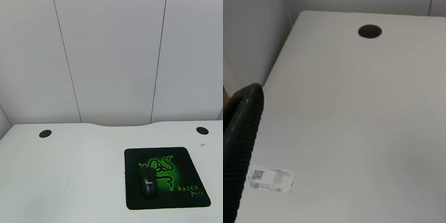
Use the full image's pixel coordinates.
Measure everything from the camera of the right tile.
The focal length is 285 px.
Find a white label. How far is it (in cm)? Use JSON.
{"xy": [272, 179], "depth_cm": 45.5}
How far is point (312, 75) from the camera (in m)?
0.613
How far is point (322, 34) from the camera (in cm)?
71.3
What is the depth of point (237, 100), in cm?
10.5
